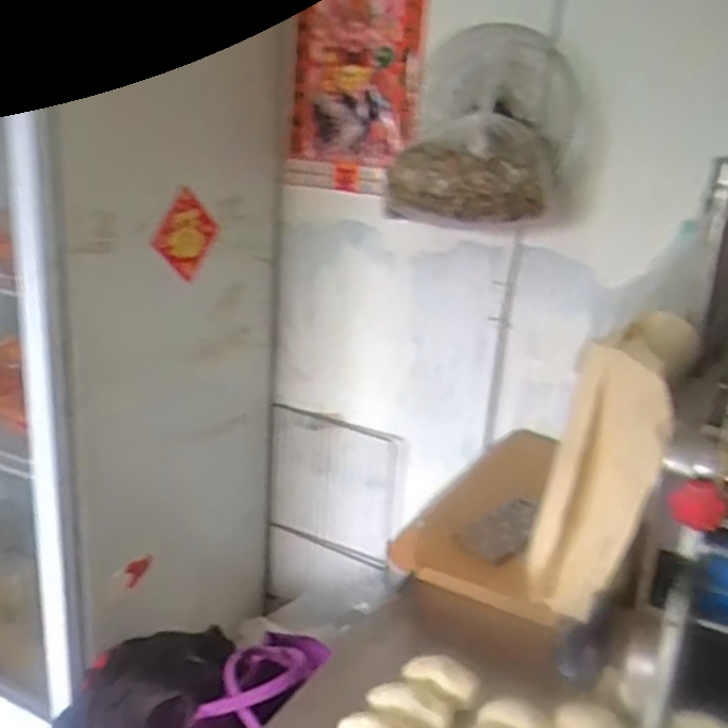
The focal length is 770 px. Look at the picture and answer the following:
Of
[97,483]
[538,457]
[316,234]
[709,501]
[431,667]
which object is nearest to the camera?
[709,501]

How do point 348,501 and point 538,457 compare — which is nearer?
point 538,457

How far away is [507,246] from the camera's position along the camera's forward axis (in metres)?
1.255

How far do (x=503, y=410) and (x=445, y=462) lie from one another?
0.155 metres

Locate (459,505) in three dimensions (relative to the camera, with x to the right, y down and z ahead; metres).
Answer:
(0.132, 0.195, 1.066)

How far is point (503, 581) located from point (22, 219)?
79.6cm

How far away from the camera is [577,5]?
1.154 metres

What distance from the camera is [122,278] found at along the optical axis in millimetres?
1160

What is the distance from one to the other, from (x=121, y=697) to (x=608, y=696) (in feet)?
2.161

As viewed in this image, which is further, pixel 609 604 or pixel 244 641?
pixel 244 641

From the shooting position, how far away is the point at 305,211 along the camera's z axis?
4.744 feet

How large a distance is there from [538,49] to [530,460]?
0.607 metres

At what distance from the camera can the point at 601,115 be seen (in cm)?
112.4

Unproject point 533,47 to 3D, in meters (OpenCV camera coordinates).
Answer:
(0.253, -0.472, 1.152)

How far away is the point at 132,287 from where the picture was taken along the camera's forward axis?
1.184 metres

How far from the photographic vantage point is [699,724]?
790mm

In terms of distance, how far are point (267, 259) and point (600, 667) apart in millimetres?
932

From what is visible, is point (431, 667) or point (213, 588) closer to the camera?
point (431, 667)

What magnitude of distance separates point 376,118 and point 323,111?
11.5 cm

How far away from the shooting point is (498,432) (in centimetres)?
138.4

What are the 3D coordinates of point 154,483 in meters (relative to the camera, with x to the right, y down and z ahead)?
(-0.363, 0.208, 1.341)

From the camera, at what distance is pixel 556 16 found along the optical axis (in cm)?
113.0

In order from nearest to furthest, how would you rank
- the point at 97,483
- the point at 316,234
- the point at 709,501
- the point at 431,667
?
the point at 709,501, the point at 431,667, the point at 97,483, the point at 316,234
